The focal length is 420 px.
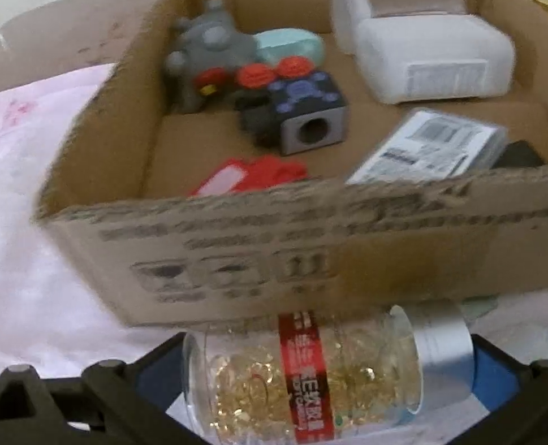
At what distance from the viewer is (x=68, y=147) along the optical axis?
0.142 m

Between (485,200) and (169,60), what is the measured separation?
0.622 feet

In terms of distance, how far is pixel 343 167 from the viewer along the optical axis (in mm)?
205

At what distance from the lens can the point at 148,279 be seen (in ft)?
0.465

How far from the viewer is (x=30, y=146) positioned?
268mm

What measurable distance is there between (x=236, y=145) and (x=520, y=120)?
168 millimetres

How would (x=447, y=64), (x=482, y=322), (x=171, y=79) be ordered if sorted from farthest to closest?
(x=171, y=79)
(x=447, y=64)
(x=482, y=322)

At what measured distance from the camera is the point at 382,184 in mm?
113

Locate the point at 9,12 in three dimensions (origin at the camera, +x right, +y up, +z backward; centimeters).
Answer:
(-87.9, 67.2, -103.9)

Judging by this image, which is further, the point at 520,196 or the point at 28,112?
the point at 28,112

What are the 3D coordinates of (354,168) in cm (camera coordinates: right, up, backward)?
(3.9, 2.7, -20.2)

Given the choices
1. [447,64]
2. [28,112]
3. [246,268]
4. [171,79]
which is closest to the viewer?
[246,268]

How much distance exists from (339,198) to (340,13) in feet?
0.696

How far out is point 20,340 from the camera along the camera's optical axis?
0.173 metres

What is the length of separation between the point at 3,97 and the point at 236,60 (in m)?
0.253

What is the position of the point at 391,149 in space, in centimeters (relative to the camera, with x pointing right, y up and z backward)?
(5.5, 3.5, -19.2)

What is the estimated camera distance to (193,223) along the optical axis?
120 millimetres

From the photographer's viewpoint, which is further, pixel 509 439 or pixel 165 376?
pixel 165 376

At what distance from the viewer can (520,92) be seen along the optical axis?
0.786ft

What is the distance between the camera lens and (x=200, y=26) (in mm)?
227

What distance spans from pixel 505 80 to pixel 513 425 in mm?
220

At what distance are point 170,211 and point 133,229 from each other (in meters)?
0.015
